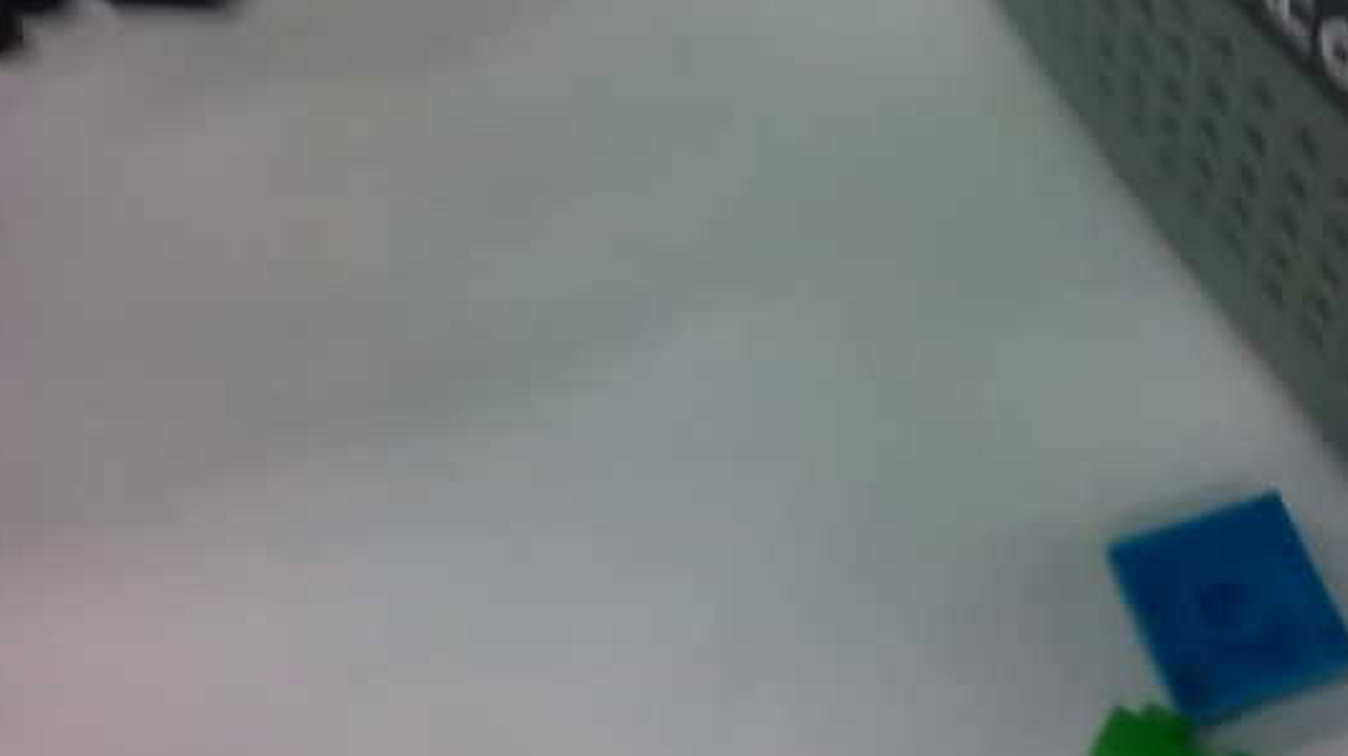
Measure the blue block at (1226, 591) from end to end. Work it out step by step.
True size ≈ 3.2 cm
Edge pixels: (1196, 521), (1272, 695)
Size in the image = √((1272 − 1196)² + (695 − 521)²) = 190 px
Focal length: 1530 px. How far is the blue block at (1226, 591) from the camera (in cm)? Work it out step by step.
Depth = focal length × true size / size in the image = 1530 × 3.2 / 190 = 25.8 cm
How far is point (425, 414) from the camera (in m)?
0.330
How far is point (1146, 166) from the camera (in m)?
0.287
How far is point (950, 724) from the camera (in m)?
0.279
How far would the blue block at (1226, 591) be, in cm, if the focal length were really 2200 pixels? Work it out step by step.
Depth = focal length × true size / size in the image = 2200 × 3.2 / 190 = 37.1 cm
